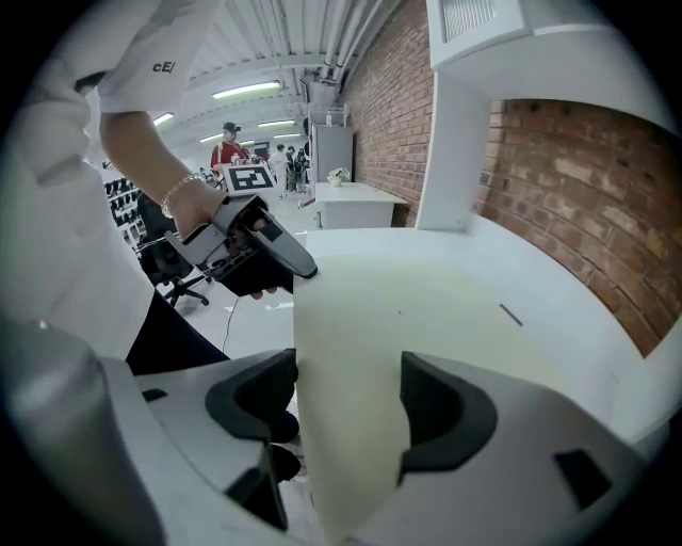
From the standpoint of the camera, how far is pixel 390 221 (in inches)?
43.22

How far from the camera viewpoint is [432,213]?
479 mm

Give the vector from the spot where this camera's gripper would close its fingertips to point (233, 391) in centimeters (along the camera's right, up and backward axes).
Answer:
(-3.1, 1.2, 6.5)

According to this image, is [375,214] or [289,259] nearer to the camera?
[289,259]

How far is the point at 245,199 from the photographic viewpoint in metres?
0.16

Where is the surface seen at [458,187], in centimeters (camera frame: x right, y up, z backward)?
(37.8, 28.0, -43.2)

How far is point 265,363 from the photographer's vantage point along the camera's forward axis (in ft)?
0.21

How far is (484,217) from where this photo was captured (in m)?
0.50

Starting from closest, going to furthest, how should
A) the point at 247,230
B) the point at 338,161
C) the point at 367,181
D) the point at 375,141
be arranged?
the point at 247,230 → the point at 375,141 → the point at 367,181 → the point at 338,161

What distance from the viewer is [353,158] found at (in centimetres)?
211.3

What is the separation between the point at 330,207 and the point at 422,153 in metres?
0.65

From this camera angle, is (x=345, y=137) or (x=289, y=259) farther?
(x=345, y=137)

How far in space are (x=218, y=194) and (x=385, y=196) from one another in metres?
1.15

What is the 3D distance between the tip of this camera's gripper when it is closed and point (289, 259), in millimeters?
106

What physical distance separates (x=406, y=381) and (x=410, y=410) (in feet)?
0.05

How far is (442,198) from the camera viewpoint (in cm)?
45.2

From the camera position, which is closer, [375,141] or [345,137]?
[375,141]

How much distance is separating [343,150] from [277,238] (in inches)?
94.14

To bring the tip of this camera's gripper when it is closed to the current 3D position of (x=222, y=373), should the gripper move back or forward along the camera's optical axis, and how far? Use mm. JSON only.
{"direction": "back", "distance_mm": 58}

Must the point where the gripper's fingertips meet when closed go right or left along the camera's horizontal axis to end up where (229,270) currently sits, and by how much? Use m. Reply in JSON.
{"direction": "left", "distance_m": 0.143}

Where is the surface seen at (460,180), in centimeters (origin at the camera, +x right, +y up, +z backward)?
(38.1, 29.8, -41.9)

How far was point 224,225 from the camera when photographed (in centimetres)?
15.1

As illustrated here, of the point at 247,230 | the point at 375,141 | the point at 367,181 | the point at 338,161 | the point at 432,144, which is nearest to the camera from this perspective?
the point at 247,230

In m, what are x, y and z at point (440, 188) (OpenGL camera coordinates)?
(0.302, 0.263, -0.430)

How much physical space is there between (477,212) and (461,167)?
230 mm

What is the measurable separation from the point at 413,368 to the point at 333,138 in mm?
2518

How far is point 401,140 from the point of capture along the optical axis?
939 mm
